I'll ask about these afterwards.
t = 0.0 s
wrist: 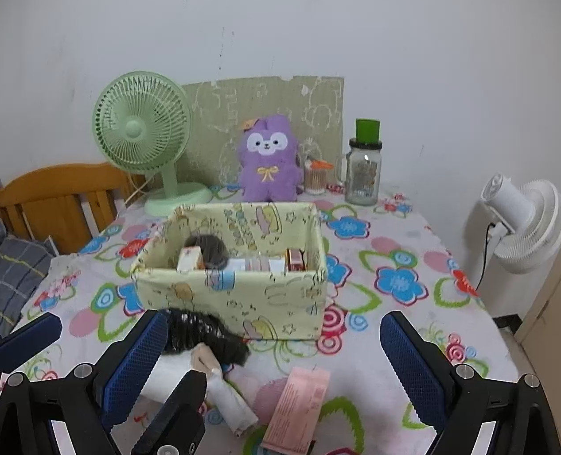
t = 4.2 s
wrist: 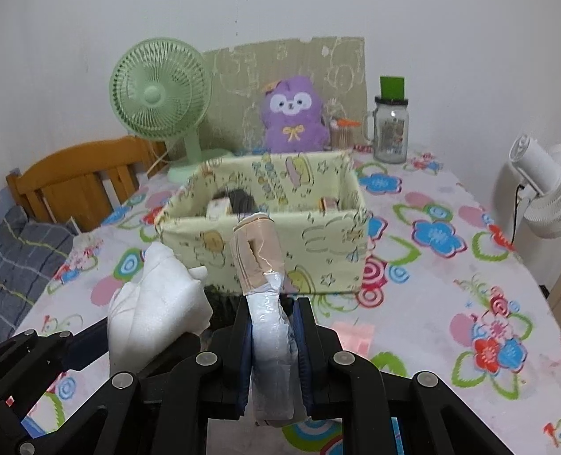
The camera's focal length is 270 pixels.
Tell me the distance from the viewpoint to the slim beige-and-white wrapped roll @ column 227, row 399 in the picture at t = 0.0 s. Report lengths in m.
0.197 meters
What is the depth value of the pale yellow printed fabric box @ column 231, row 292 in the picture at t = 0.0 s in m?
0.247 meters
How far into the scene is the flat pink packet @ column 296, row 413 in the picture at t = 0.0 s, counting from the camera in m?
0.201 meters
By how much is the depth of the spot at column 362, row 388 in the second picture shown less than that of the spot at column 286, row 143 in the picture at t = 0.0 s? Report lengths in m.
0.534 meters
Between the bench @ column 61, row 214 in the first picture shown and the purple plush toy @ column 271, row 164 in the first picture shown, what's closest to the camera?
The purple plush toy
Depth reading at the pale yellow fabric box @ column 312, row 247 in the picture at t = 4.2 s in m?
0.237 meters
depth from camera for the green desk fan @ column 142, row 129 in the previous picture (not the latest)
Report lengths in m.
0.443 meters
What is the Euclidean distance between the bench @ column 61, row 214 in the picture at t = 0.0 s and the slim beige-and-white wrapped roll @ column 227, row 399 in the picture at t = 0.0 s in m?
0.975 meters
